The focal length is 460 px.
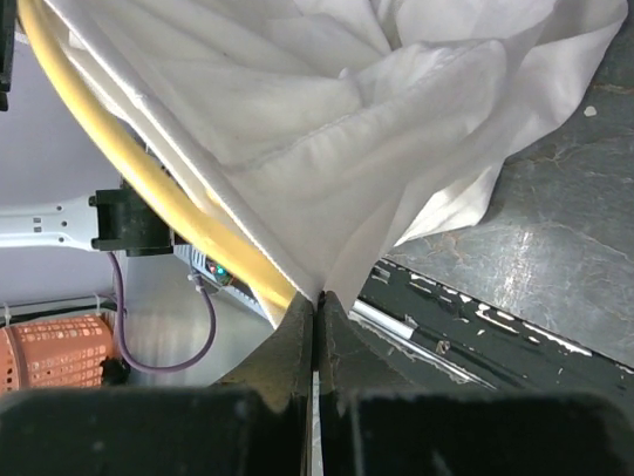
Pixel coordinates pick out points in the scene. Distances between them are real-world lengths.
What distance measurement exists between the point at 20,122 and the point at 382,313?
627mm

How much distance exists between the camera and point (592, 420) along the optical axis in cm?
3.2

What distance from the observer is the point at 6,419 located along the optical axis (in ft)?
0.109

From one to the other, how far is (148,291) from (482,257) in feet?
1.935

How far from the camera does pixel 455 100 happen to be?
0.772ft

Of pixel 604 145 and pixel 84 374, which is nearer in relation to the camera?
pixel 604 145

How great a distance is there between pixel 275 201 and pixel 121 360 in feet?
2.659

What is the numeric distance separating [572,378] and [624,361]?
0.035 meters

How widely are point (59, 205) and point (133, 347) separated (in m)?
0.422

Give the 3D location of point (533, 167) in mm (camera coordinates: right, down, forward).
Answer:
(155, -50, 325)

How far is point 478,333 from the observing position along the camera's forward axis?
1.171 ft

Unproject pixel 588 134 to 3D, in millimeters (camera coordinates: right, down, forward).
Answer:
(179, -68, 299)

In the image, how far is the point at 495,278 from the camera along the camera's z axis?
1.138 ft

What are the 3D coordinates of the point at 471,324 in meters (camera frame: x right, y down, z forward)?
(0.124, 0.069, 0.361)

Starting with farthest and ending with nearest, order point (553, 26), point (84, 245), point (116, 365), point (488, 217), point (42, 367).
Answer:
point (116, 365)
point (42, 367)
point (84, 245)
point (488, 217)
point (553, 26)

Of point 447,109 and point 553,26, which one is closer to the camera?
point 447,109

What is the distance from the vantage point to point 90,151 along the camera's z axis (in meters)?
0.784

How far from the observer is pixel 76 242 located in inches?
18.83

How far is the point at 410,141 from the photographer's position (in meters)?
0.218

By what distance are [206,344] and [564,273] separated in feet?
1.512

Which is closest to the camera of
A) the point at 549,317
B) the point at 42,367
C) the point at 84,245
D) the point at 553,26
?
the point at 553,26

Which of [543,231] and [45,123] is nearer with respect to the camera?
[543,231]

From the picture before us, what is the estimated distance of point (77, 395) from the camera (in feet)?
0.112
